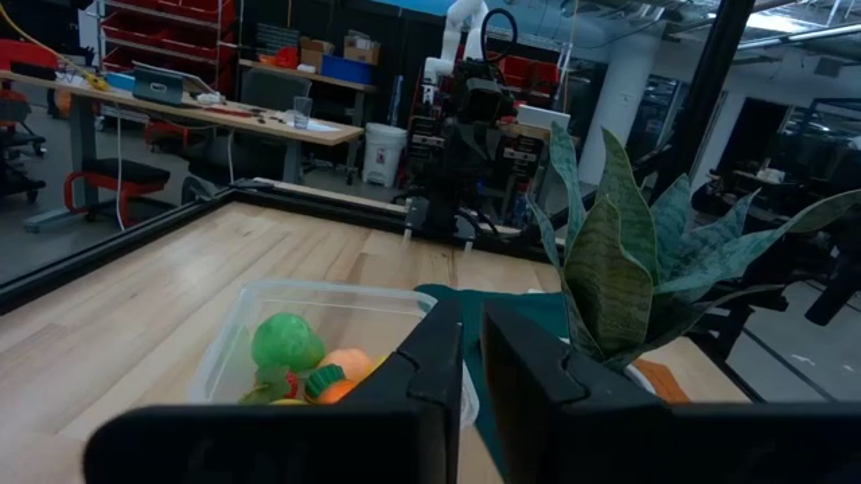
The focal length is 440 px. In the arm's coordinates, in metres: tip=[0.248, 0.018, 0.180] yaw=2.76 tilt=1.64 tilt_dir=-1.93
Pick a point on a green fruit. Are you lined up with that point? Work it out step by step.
Green fruit: pixel (288, 347)
Spot straight below the gripper: below the picture
Error right in the picture ≈ -0.096 m
Error up in the picture ≈ 0.201 m
Picture right, in the arm's axes = (cos(yaw), sin(yaw)) = (cos(2.76), sin(2.76)) = (-0.928, 0.372)
Picture up, in the arm's axes = (-sin(yaw), cos(yaw)) = (-0.372, -0.928)
Move = error right × picture right + error up × picture up = -0.096 × (-0.928, 0.372) + 0.201 × (-0.372, -0.928) = (0.014, -0.222) m
New position = tip + move = (0.248, 0.018) + (0.014, -0.222) = (0.262, -0.204) m
Distance to move = √(0.014² + (-0.222)²) = 0.222 m
Lined up (within 0.02 m)? 0.222 ≥ 0.02, so no
